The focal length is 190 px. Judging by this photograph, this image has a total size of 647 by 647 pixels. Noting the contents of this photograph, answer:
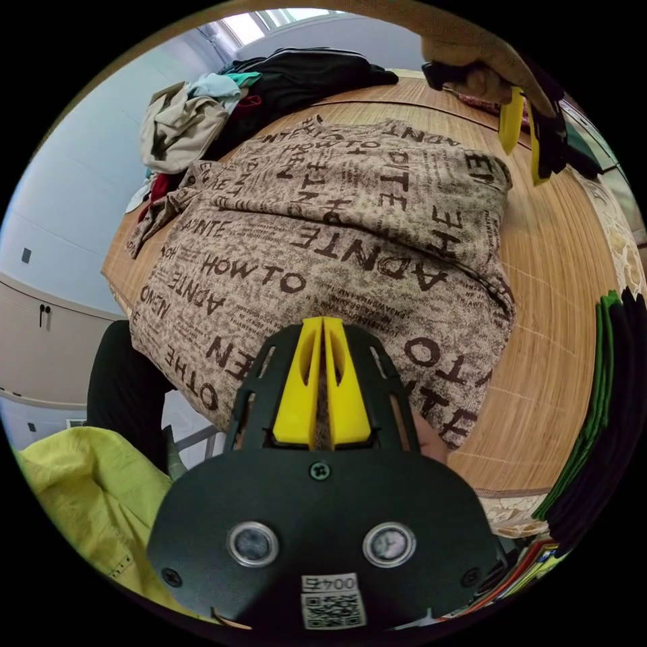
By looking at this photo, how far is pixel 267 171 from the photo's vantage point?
0.875ft

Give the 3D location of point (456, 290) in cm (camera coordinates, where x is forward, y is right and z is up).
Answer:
(15.9, 13.6, 3.8)

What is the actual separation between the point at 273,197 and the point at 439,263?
0.839 feet

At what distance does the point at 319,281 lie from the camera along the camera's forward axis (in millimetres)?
206

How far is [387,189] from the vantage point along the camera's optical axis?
201 millimetres

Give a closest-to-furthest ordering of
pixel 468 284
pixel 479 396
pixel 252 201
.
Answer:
pixel 479 396, pixel 468 284, pixel 252 201

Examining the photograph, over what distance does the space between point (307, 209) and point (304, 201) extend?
30 mm

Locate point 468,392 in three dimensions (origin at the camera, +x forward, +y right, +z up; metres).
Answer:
(0.128, 0.127, -0.056)

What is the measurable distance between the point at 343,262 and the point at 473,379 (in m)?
0.176

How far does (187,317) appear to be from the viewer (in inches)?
9.96

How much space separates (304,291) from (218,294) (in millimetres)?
133

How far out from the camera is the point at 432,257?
0.174 meters

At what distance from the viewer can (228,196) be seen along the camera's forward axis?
0.289 meters

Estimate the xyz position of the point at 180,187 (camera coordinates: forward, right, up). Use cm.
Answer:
(36.4, -41.6, 41.4)

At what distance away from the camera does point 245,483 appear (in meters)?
0.041

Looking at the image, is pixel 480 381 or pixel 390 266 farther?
pixel 390 266

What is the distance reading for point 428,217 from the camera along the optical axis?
0.567 ft

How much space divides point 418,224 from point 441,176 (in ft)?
0.341

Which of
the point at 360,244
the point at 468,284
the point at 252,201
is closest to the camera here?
the point at 468,284

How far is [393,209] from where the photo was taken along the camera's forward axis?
0.190 metres

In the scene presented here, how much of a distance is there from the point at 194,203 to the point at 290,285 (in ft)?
1.212

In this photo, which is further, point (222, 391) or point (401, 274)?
point (222, 391)

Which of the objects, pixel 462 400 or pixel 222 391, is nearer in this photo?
pixel 462 400
